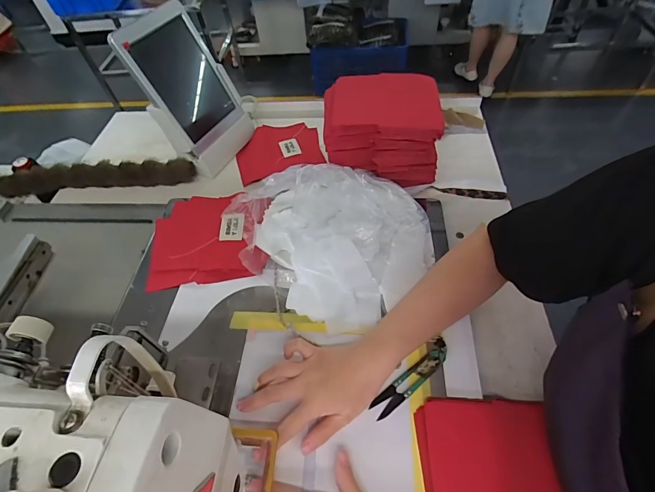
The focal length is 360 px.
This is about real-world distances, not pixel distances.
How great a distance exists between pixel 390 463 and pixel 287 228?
30.5cm

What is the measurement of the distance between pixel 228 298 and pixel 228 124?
358 mm

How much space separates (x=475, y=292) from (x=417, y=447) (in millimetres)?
179

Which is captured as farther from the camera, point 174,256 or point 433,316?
point 174,256

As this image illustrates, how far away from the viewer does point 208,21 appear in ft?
7.677

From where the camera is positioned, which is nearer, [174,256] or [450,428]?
[450,428]

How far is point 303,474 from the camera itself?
1.182 feet

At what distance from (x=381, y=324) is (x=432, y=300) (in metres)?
0.064

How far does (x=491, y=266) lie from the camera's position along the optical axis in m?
0.416

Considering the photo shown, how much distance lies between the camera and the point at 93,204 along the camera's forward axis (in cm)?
63.5

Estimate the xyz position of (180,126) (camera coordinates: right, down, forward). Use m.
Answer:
(-0.246, -0.199, 0.600)

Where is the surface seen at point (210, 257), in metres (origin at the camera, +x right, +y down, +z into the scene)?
(-0.171, 0.017, 0.524)

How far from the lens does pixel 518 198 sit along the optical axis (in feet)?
6.927

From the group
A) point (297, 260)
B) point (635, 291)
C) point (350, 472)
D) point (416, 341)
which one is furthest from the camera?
point (297, 260)

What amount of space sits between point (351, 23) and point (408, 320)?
240.7 cm

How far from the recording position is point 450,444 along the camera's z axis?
369 millimetres

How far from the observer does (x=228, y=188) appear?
644 millimetres

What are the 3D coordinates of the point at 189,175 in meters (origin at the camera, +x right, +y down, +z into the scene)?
(-0.251, -0.129, 0.653)

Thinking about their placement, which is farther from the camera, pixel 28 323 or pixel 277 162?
pixel 277 162

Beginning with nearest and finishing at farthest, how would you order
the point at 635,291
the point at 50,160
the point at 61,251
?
the point at 635,291 < the point at 61,251 < the point at 50,160

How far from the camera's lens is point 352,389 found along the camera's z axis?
37.6cm

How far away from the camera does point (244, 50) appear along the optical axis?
8.253 ft

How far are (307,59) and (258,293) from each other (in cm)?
260.1
